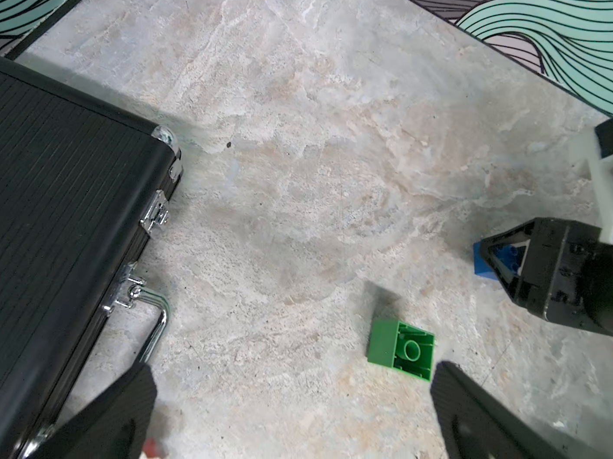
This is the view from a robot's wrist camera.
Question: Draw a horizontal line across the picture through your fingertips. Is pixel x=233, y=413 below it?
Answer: Yes.

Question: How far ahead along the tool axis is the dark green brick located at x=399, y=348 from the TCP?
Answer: About 90 millimeters.

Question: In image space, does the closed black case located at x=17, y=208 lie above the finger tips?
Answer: Yes.

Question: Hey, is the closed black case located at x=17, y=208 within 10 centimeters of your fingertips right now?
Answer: No.

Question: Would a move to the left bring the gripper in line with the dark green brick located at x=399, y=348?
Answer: No.

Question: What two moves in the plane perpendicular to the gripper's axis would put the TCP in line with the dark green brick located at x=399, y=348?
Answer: 81 millimeters to the right / 105 millimeters down.

